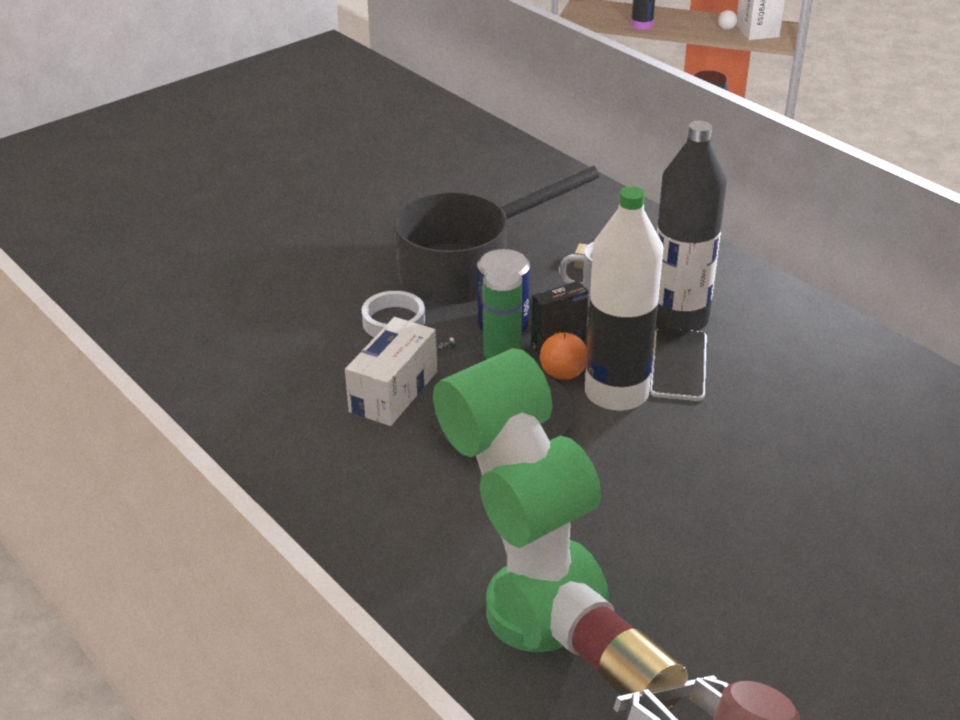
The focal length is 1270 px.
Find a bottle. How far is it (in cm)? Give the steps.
Pixel: (690, 231)
Edges: (658, 221), (720, 228)
Span in pixels = sqrt((720 - 658)**2 + (228 - 221)**2) = 62 px
Real span ~ 8.6 cm
Distance from the camera = focal length * real span / span in pixels = 1270 * 8.6 / 62 = 176.2 cm
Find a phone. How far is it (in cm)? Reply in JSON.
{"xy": [679, 364], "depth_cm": 176.9}
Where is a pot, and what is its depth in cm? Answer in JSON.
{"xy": [460, 231], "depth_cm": 201.1}
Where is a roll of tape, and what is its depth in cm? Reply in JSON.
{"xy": [388, 302], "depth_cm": 188.9}
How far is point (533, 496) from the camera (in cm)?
125.7
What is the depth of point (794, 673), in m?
1.360
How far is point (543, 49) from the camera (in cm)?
235.6
